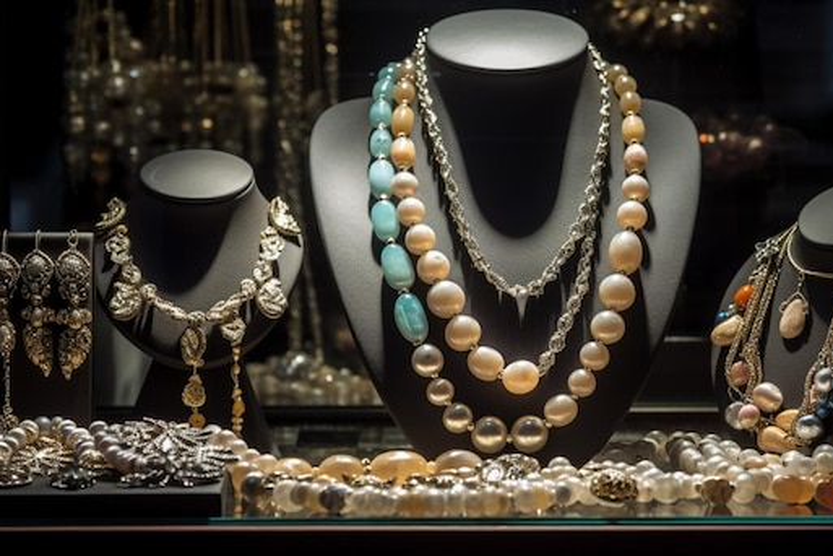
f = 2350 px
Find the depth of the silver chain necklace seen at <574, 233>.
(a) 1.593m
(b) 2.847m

(a)

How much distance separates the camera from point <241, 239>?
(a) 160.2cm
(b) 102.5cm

(a)

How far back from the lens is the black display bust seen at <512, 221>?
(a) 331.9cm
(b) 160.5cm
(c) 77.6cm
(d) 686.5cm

(b)

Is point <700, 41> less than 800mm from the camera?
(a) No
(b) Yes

(a)

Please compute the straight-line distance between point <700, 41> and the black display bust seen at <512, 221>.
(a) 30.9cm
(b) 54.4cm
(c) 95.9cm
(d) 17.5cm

(a)

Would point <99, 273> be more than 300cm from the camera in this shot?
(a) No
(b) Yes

(a)

